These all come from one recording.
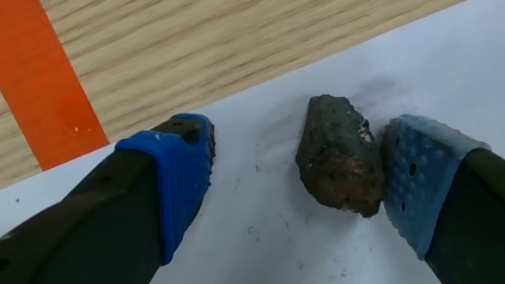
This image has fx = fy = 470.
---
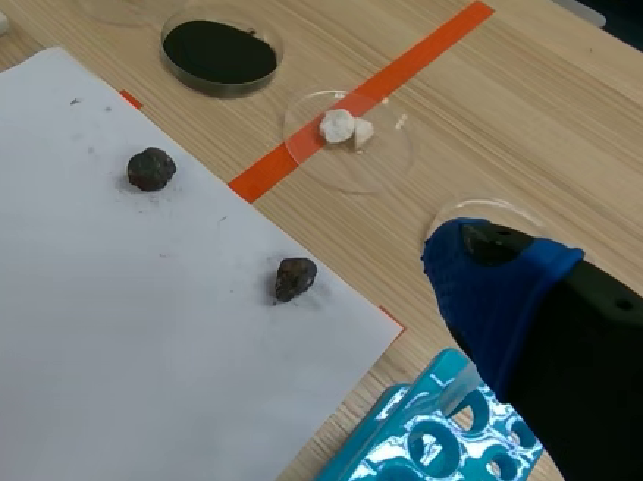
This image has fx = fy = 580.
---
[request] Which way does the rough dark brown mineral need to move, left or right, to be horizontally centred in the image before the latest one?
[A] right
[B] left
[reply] [B] left
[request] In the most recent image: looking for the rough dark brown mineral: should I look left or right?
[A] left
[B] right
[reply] [A] left
